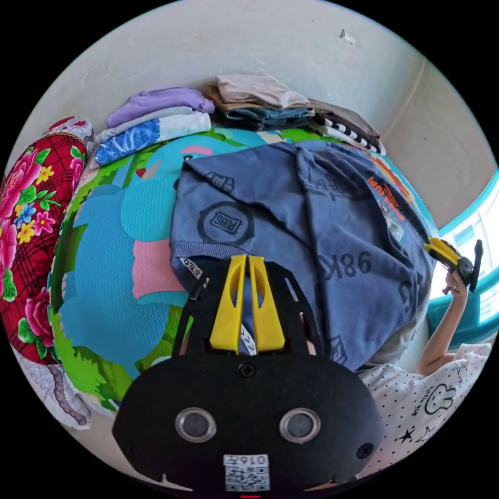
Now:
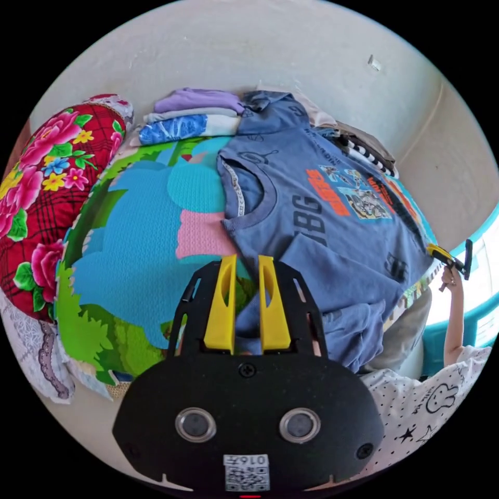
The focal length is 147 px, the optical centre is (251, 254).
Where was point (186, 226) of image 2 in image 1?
[139, 261]
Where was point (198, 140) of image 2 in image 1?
[155, 148]
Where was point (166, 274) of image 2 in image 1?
[129, 315]
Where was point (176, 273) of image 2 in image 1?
[136, 314]
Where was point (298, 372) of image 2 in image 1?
on the gripper
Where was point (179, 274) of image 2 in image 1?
[139, 315]
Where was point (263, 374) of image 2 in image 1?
on the gripper
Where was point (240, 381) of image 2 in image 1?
on the gripper
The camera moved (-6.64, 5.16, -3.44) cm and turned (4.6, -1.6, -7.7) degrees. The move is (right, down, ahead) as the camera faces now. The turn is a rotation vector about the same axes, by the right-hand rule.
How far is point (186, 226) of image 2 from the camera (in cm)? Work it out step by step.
Match in image 1: (139, 261)
Lens distortion: too large to triangulate
Depth by eye ≈ 24.0 cm
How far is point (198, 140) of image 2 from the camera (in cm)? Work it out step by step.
Match in image 1: (155, 148)
Lens distortion: too large to triangulate
Depth by eye ≈ 40.3 cm
